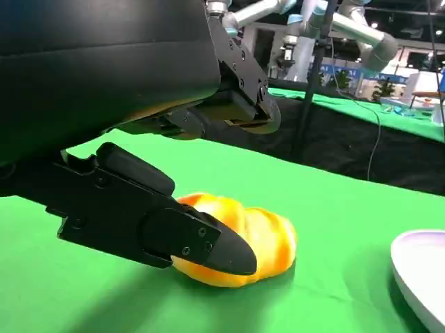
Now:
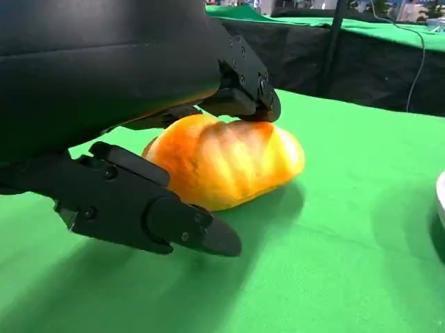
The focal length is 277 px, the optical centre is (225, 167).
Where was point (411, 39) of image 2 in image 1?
[369, 116]
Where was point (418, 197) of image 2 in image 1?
[378, 258]
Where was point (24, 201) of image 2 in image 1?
[48, 251]
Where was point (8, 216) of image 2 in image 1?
[37, 265]
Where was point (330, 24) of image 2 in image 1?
[303, 97]
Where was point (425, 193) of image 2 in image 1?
[384, 254]
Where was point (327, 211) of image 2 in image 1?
[308, 268]
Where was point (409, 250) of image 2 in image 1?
[372, 303]
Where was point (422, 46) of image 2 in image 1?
[378, 123]
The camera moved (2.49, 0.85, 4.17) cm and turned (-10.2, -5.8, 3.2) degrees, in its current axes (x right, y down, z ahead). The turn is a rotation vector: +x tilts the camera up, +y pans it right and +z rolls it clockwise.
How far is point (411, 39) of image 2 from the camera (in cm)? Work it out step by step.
Same point in image 1: (369, 116)
Lens distortion: small
Without the rotation = (369, 116) rotated by (10.2, 5.8, -3.2) degrees = (411, 48)
Shift in y = 48 - 39 = 9 px, too small to triangulate
Depth by eye ≈ 70.5 cm
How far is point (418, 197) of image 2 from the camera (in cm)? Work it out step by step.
Same point in image 1: (378, 258)
Lens distortion: small
Without the rotation = (378, 258) rotated by (10.2, 5.8, -3.2) degrees = (413, 200)
Shift in x = 413 - 418 = -5 px, too small to triangulate
Depth by eye ≈ 20.2 cm
